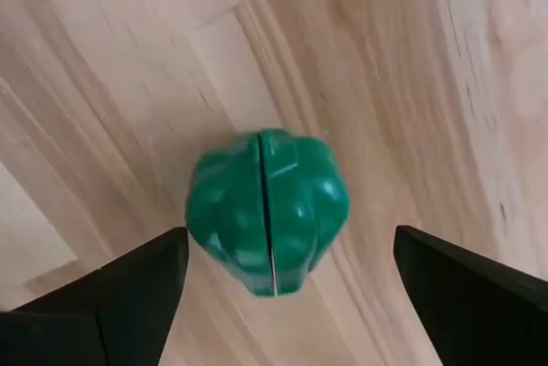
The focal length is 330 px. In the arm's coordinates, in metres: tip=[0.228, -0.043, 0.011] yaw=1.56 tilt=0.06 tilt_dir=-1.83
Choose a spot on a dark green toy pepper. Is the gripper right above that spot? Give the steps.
Dark green toy pepper: at (267, 209)
Going straight down, the gripper lands at: (296, 239)
Offset right in the image ≈ -0.009 m
Offset up in the image ≈ 0.018 m
Image right, in the arm's axes = (cos(yaw), sin(yaw)) = (cos(1.56), sin(1.56)) = (0.011, 1.000)
Image up, in the arm's axes = (-sin(yaw), cos(yaw)) = (-1.000, 0.011)
Move = offset right × image right + offset up × image up = -0.009 × (0.011, 1.000) + 0.018 × (-1.000, 0.011) = (-0.018, -0.009) m
Target = tip + move = (0.228, -0.043) + (-0.018, -0.009) = (0.210, -0.052) m
Length of the move = √((-0.018)² + (-0.009)²) = 0.02012 m
Lined up (within 0.02 m)? 0.02012 ≥ 0.02, so no
